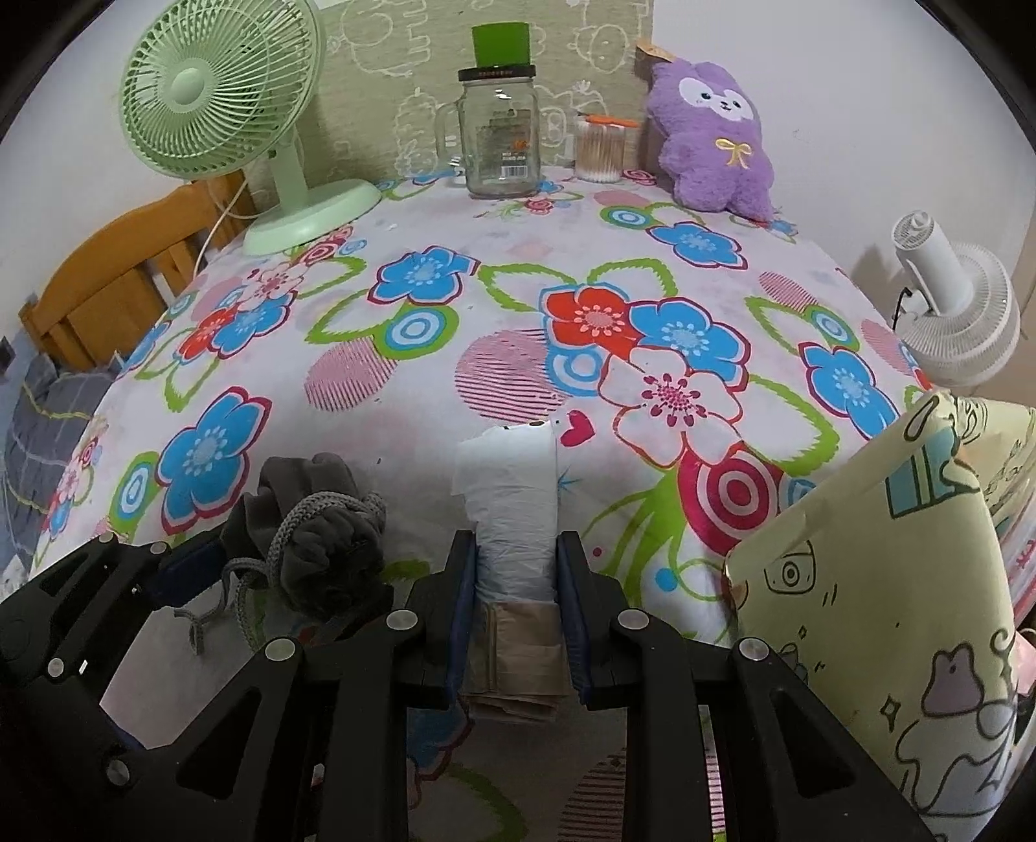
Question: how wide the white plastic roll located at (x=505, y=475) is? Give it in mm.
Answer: 27

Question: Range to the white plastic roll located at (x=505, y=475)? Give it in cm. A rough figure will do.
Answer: 12

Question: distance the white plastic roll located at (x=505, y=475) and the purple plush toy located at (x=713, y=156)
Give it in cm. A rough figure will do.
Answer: 39

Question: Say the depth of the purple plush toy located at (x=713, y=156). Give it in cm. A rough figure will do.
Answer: 28

